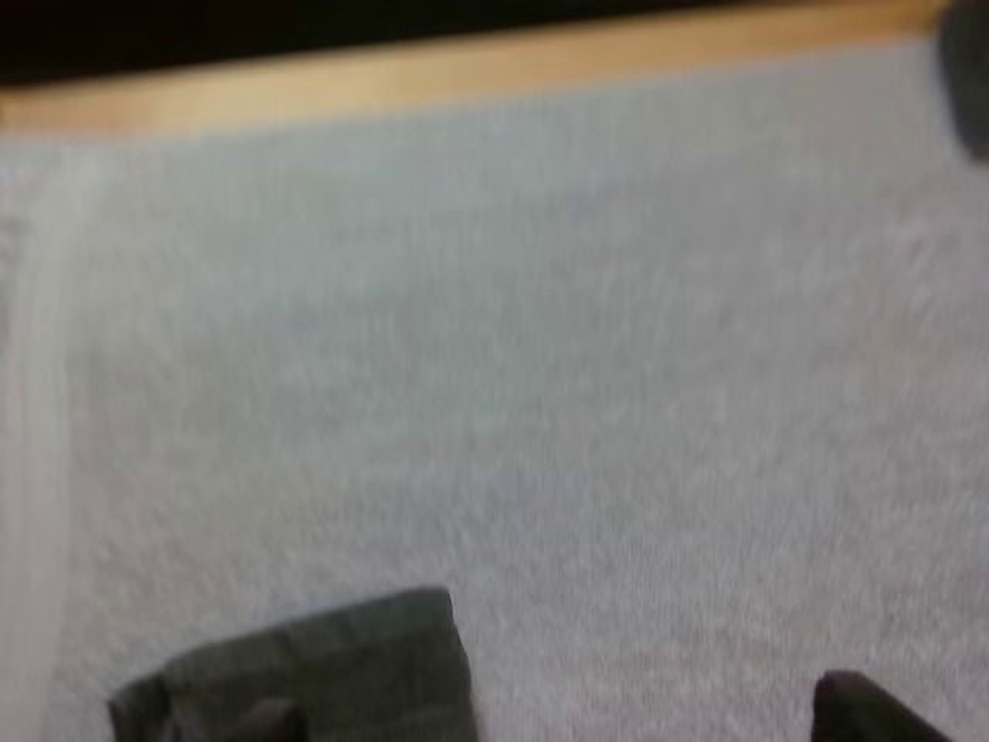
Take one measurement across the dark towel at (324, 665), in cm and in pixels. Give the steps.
True span ≈ 12.3 cm
Opposite edges: (166, 665), (467, 665)
Span in the image = 467 - 166 = 301 px
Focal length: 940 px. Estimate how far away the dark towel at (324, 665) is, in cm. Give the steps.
Distance from the camera = focal length * true span / span in the image = 940 * 12.3 / 301 = 38.4 cm
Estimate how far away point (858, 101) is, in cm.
63.5
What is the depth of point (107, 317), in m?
0.538
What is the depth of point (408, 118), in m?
0.626
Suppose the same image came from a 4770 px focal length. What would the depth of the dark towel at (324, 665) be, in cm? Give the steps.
Distance from the camera = focal length * true span / span in the image = 4770 * 12.3 / 301 = 194.9 cm
